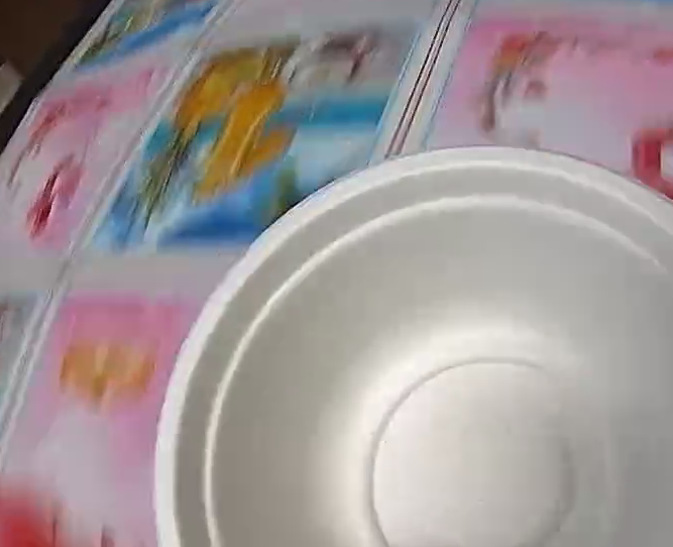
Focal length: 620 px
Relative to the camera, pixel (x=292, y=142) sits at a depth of 243 mm.
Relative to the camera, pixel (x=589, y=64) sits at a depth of 211 mm.
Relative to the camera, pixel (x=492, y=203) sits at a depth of 148 mm.
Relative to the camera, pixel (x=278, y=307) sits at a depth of 155 mm.
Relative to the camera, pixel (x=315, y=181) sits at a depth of 225 mm.
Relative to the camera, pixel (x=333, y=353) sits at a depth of 158 mm.
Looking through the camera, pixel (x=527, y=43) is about 228 mm away.
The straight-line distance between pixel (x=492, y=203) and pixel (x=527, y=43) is 116 mm.
